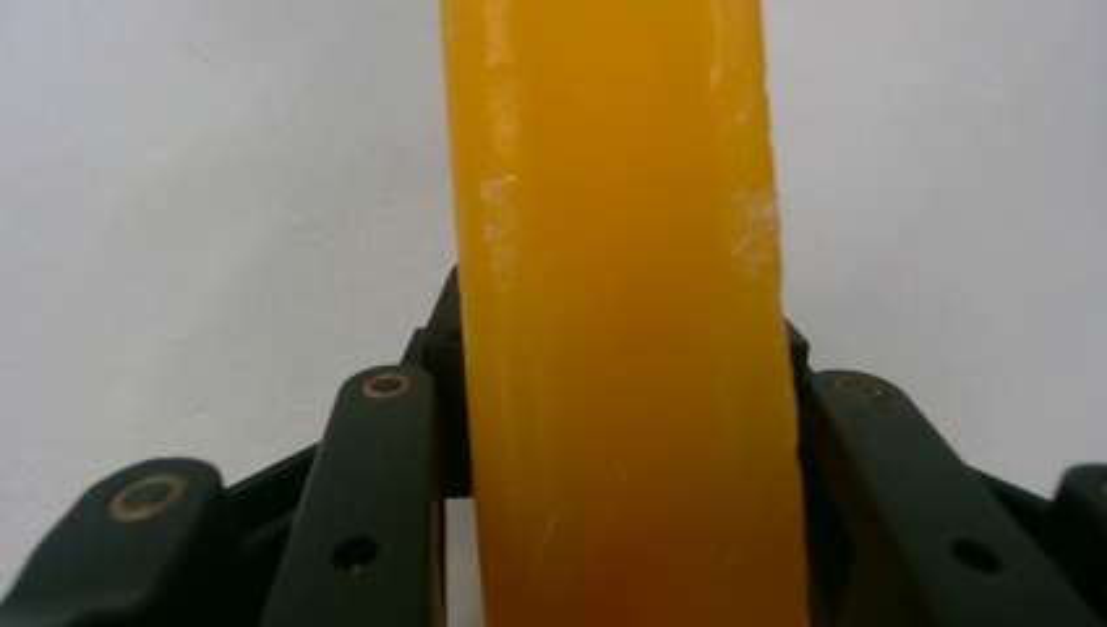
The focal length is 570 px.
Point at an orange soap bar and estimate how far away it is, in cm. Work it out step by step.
Position in the image: (635, 468)
Edge pixels: (463, 323), (778, 301)
Size in pixels = sqrt((778 - 463)^2 + (323 - 301)^2) = 316 px
Actual size: about 3.9 cm
Distance = focal length * actual size / size in pixels = 570 * 3.9 / 316 = 7.0 cm
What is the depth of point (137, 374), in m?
0.120
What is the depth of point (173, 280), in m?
0.120
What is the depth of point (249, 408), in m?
0.119
